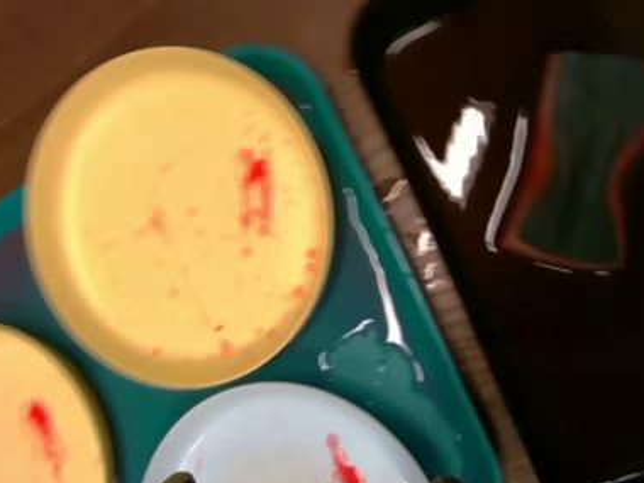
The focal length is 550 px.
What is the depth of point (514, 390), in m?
0.28
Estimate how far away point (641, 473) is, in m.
0.27
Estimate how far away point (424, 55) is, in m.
0.28
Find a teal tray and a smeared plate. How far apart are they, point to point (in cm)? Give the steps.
Teal tray: pixel (366, 353), depth ≈ 30.6 cm
Smeared plate: pixel (182, 204), depth ≈ 32.3 cm
Difference across the image ≈ 13.7 cm
Depth difference = 32.3 − 30.6 = 1.7 cm
Straight-line distance = √(difference across the image² + depth difference²) = √(13.7² + 1.7²) = 13.8 cm
